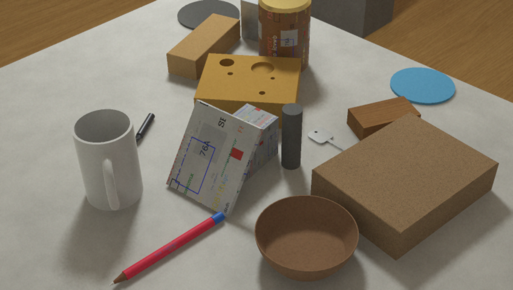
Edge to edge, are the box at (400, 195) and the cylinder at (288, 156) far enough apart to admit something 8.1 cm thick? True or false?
false

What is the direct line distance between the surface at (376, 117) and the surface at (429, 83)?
14.3 cm

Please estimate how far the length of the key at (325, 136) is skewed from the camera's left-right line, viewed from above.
47 deg

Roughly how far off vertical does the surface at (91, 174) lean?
0 deg

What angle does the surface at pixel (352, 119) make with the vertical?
1 deg

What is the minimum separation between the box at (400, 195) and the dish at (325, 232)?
1.0 cm

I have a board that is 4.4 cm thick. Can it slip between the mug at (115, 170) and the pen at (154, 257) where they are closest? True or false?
true

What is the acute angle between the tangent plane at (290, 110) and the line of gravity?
90 deg

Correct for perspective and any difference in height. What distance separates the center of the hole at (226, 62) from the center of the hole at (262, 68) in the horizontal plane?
5.2 cm

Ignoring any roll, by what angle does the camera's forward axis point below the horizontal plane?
39 deg

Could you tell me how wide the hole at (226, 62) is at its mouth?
2.1 cm

